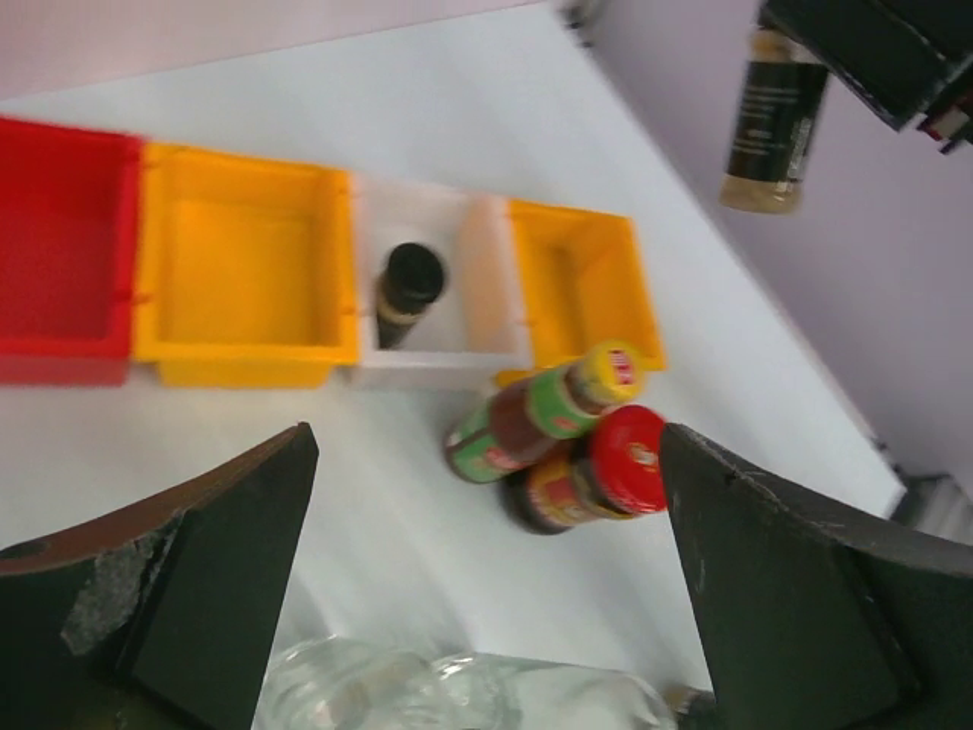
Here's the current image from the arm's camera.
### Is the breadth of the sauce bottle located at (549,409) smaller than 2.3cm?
no

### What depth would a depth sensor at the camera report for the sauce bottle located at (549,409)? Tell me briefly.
About 33.0cm from the camera.

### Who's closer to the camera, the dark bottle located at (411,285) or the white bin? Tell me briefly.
The nearer one is the dark bottle.

